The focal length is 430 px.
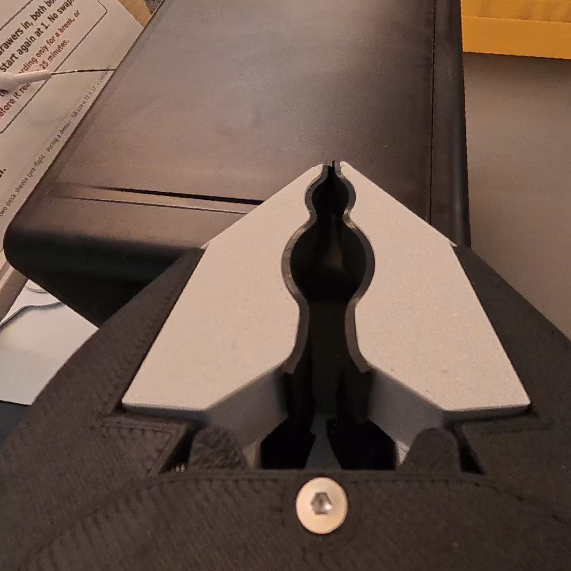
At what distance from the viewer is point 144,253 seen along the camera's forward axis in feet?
0.498

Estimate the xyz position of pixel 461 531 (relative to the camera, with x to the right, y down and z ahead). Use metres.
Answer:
(0.020, 0.026, 0.052)

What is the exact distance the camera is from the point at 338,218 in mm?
133

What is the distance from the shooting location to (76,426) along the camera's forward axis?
0.071 meters

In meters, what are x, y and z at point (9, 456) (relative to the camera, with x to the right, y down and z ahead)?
(-0.037, 0.022, 0.069)

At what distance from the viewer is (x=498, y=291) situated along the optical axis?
0.081 m

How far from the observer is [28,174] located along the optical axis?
26.0cm

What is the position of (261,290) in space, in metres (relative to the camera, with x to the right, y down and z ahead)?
(-0.004, 0.000, 0.088)

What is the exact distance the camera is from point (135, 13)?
1.044ft

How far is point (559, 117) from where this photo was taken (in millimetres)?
408

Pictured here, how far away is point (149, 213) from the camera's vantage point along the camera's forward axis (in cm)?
15.6

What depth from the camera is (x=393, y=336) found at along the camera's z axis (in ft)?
0.251
